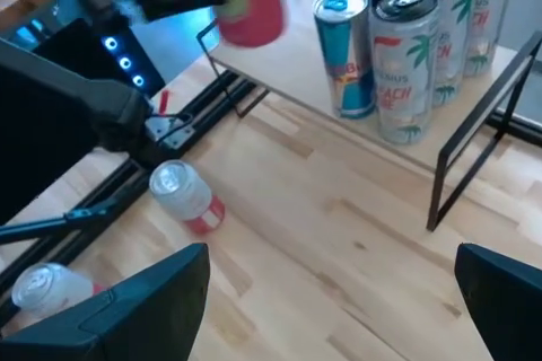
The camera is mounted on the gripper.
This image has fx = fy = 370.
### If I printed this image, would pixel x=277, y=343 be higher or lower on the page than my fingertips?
Lower.

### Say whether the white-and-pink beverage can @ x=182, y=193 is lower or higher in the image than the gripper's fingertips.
Higher.

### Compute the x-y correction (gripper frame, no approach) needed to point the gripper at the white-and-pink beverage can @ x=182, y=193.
Left: 17.8 cm and down: 10.6 cm.

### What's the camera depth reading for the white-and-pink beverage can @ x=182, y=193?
48.9 cm.

